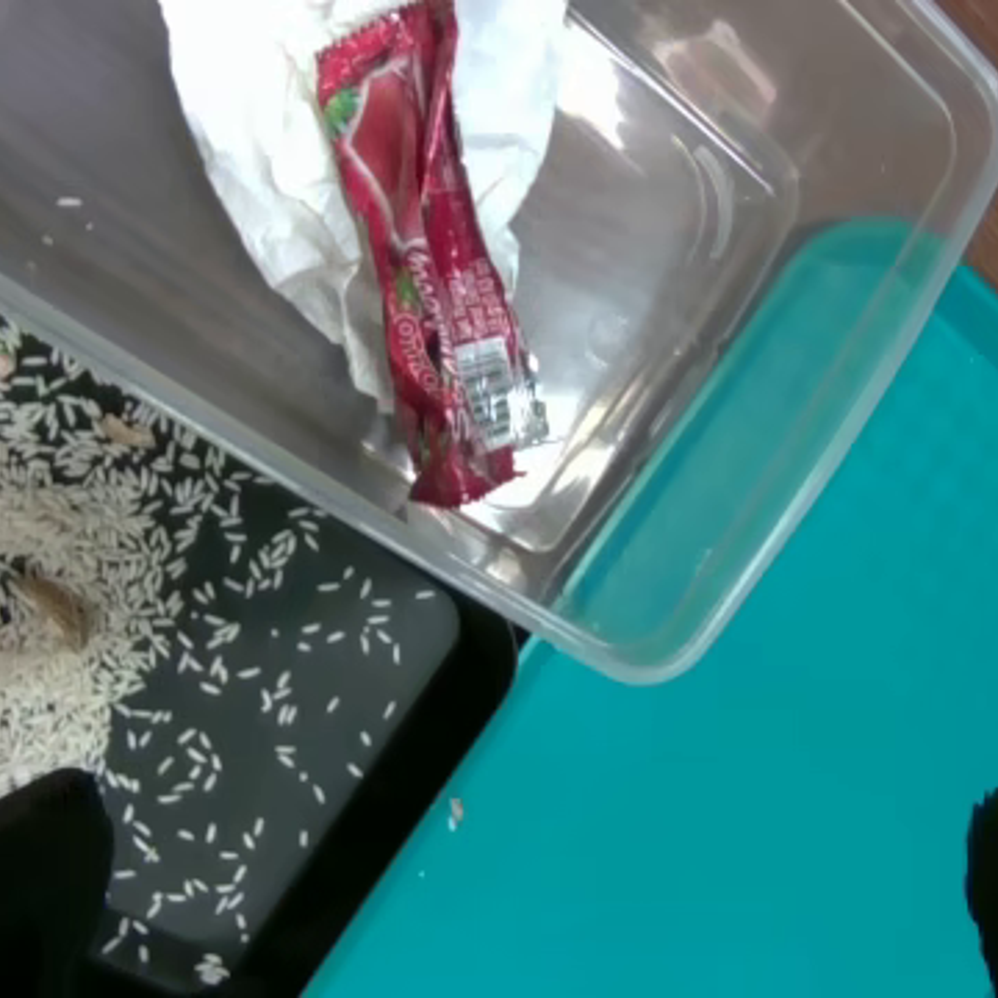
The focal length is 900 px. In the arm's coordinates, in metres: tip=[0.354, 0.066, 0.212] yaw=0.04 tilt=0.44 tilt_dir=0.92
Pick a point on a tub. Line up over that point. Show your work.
Tub: at (819, 250)
Where the gripper would land: (355, 528)
Gap right in the picture ≈ 0.159 m
Gap up in the picture ≈ 0.096 m
Picture right, in the arm's axes = (cos(yaw), sin(yaw)) = (cos(0.04), sin(0.04)) = (0.999, 0.040)
Picture up, in the arm's axes = (-sin(yaw), cos(yaw)) = (-0.040, 0.999)
Move = gap right × picture right + gap up × picture up = 0.159 × (0.999, 0.040) + 0.096 × (-0.040, 0.999) = (0.155, 0.102) m
Target = tip + move = (0.354, 0.066) + (0.155, 0.102) = (0.509, 0.168) m
Distance to move = √(0.155² + 0.102²) = 0.186 m
Lined up before the move (within 0.02 m)? 0.186 ≥ 0.02, so no
